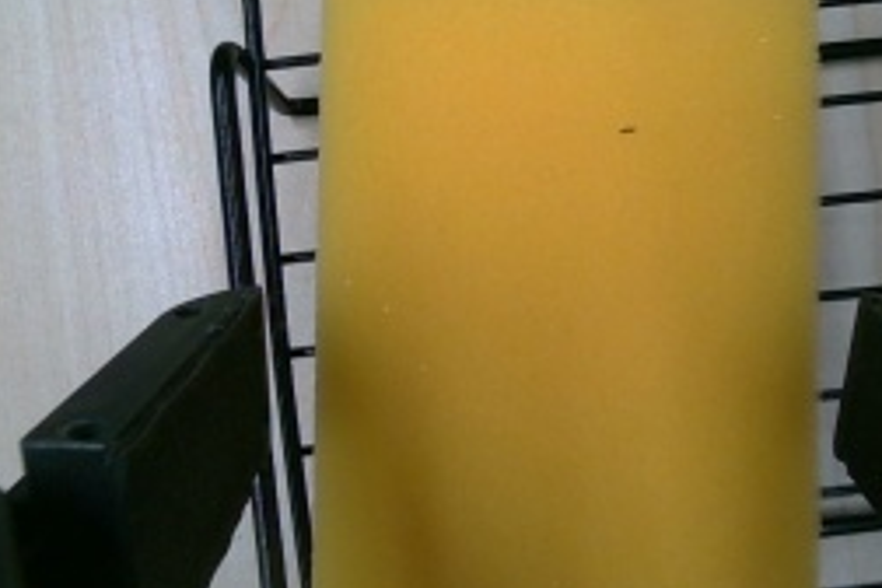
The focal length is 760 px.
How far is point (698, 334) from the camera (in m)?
0.10
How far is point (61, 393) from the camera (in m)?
0.17
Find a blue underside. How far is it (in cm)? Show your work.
Location: (572, 309)
Opposite edges: (320, 315), (813, 315)
Apparent size = 813 - 320 = 493 px
Physical size ≈ 6.8 cm
Distance from the camera = focal length * physical size / apparent size = 760 * 6.8 / 493 = 10.5 cm
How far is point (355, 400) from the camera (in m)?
0.10
